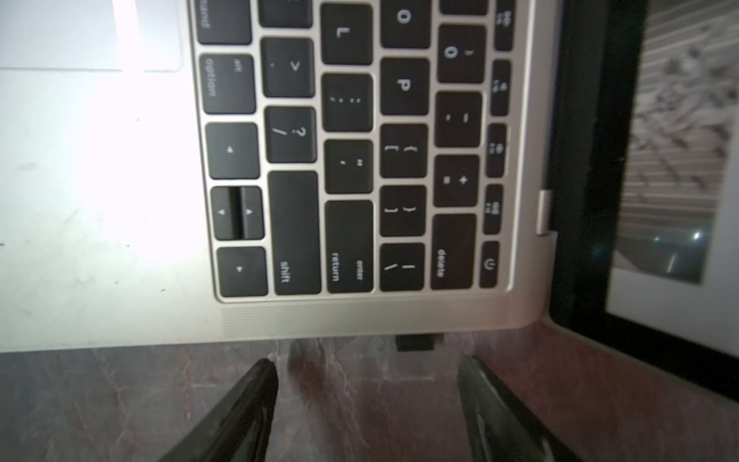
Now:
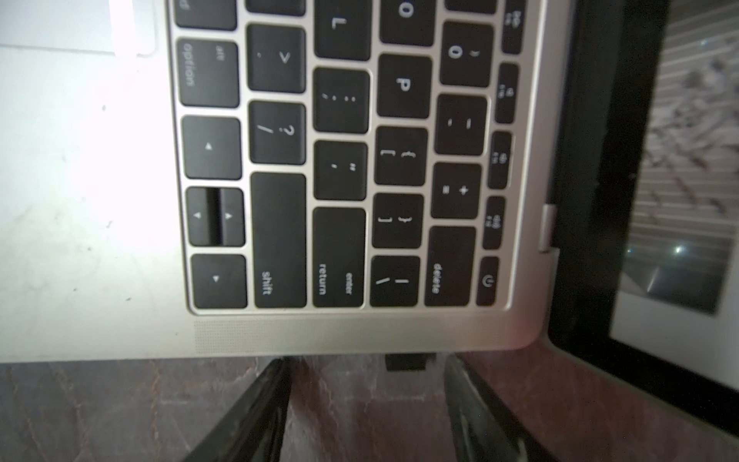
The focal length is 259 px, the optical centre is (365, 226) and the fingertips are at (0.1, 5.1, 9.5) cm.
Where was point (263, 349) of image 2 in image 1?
[283, 333]
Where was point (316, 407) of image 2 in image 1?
[333, 389]
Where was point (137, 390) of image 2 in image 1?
[170, 375]
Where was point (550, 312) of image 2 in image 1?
[551, 292]
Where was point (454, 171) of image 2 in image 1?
[454, 162]
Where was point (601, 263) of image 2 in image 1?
[595, 242]
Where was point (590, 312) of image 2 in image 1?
[587, 290]
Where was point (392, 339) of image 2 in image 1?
[402, 321]
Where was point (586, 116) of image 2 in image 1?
[579, 105]
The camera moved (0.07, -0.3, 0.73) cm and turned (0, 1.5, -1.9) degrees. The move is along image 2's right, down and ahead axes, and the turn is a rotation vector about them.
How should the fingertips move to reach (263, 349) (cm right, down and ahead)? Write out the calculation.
In image 1: (283, 333)
Lens distortion: small
Without the rotation = (283, 333) rotated by (0, -1.5, 1.9) degrees = (272, 331)
Shift in y = 331 - 349 = -18 px
Pixels from centre = 331 - 226 = 105 px
Depth = (focal length × move down - pixels from centre × move ahead) / shift = (259 × (-0.3) - 105 × 0.73) / (-18) = (-77.7 - 76.65) / (-18) = -154.35 / (-18) = 8.6 cm
Right of the camera ≈ -3.4 cm
Down from the camera ≈ 3.8 cm
Offset = (right, down, depth) - fingertips = (-3.4, 3.8, 8.6) - (0.1, 5.1, 9.5) = (-3.5, -1.3, -0.9) cm
Between the fingers? maybe
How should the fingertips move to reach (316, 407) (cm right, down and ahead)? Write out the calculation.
In image 1: (333, 389)
Lens distortion: small
Without the rotation = (333, 389) rotated by (0, -1.5, 1.9) degrees = (321, 388)
Shift in y = 388 - 407 = -19 px
Pixels from centre = 388 - 226 = 162 px
Depth = (focal length × move down - pixels from centre × move ahead) / shift = (259 × (-0.3) - 162 × 0.73) / (-19) = (-77.7 - 118.26) / (-19) = -195.96 / (-19) = 10.3 cm
Right of the camera ≈ -1.9 cm
Down from the camera ≈ 6.7 cm
Offset = (right, down, depth) - fingertips = (-1.9, 6.7, 10.3) - (0.1, 5.1, 9.5) = (-2.0, 1.6, 0.8) cm
Between the fingers? no
